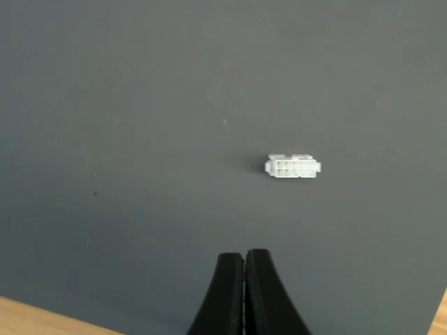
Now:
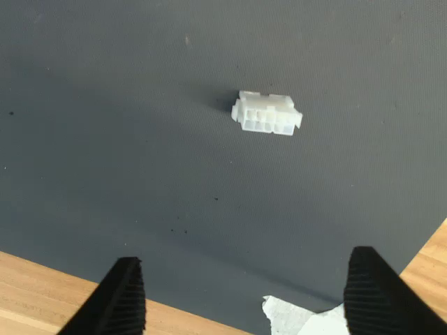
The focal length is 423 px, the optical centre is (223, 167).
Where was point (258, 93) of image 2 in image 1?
[283, 155]
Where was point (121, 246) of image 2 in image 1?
[184, 305]
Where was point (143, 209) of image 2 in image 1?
[201, 267]
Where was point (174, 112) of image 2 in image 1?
[219, 178]
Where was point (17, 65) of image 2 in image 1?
[101, 156]
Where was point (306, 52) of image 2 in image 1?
[314, 120]
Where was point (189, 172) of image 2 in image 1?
[236, 227]
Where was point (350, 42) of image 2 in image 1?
[346, 108]
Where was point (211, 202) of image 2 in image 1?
hidden
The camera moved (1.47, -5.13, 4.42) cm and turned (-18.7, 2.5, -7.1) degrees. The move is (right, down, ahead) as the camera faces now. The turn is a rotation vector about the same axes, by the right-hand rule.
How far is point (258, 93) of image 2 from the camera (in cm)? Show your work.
Same point in image 1: (283, 155)
Lens distortion: small
With the camera's turn undone = (283, 155) rotated by (18.7, -2.5, 7.1) degrees = (277, 18)
Shift in y = 18 − 93 = -75 px
Pixels from centre = 18 − 167 = -149 px
Depth = (focal length × move down − pixels from centre × move ahead) / shift = (423 × (-5.13) − (-149) × 4.42) / (-75) = (-2169.99 − (-658.58)) / (-75) = -1511.41 / (-75) = 20.2 cm
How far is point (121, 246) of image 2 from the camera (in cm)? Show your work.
Same point in image 1: (184, 305)
Lens distortion: small
With the camera's turn undone = (184, 305) rotated by (18.7, -2.5, 7.1) degrees = (160, 156)
Shift in y = 156 − 246 = -90 px
Pixels from centre = 156 − 167 = -11 px
Depth = (focal length × move down − pixels from centre × move ahead) / shift = (423 × (-5.13) − (-11) × 4.42) / (-90) = (-2169.99 − (-48.62)) / (-90) = -2121.37 / (-90) = 23.6 cm
